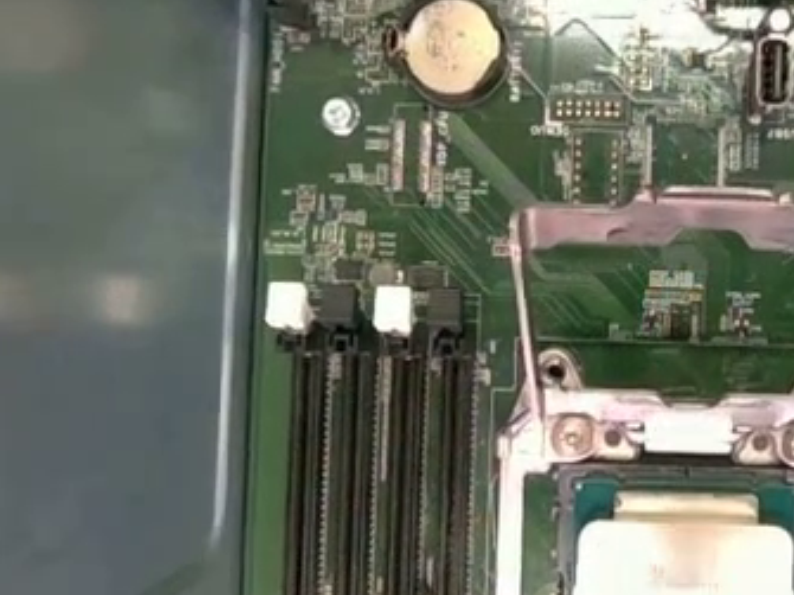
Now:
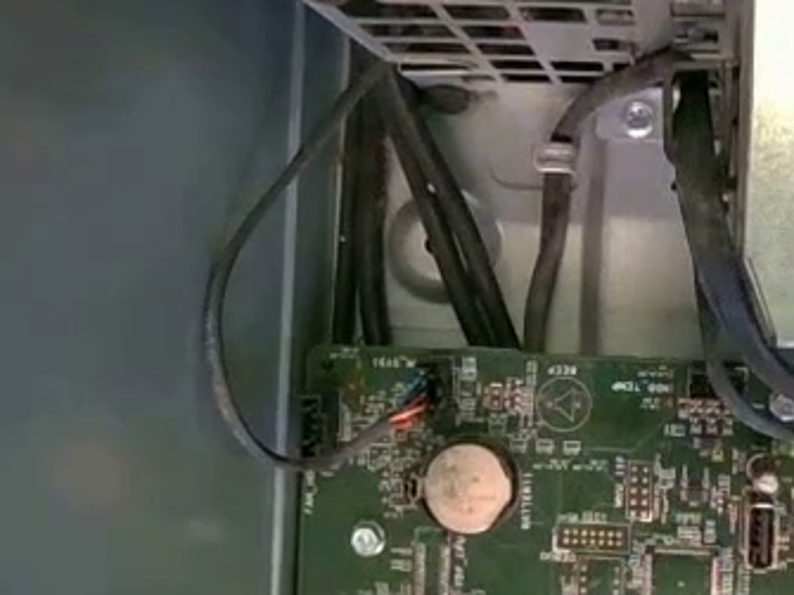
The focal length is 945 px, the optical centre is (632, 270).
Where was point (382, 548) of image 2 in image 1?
[357, 125]
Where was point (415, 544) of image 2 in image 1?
[394, 121]
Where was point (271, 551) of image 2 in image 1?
[233, 112]
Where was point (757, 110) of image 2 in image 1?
out of view
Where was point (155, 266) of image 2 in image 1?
out of view
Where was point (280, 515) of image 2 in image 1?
[244, 74]
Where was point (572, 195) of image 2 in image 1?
out of view
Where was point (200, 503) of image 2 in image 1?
out of view
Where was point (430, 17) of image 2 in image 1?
out of view
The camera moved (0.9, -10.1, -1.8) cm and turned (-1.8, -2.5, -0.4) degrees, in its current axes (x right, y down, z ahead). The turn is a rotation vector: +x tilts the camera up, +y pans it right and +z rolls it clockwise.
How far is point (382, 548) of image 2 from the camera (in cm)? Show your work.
Same point in image 1: (357, 125)
Lens distortion: small
Without the rotation = (357, 125) rotated by (1.8, 2.5, 0.4) degrees = (401, 95)
Disparity in y = 95 - 548 = -453 px
Pixels from centre = 95 - 270 = -175 px
Depth = (focal length * move down - pixels from centre * move ahead) / disparity = (945 * (-10.1) - (-175) * (-1.8)) / (-453) = (-9544.5 - 315) / (-453) = -9859.5 / (-453) = 21.8 cm
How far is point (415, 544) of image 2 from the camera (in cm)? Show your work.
Same point in image 1: (394, 121)
Lens distortion: small
Without the rotation = (394, 121) rotated by (1.8, 2.5, 0.4) degrees = (437, 91)
Disparity in y = 91 - 544 = -453 px
Pixels from centre = 91 - 270 = -179 px
Depth = (focal length * move down - pixels from centre * move ahead) / disparity = (945 * (-10.1) - (-179) * (-1.8)) / (-453) = (-9544.5 - 322.2) / (-453) = -9866.7 / (-453) = 21.8 cm
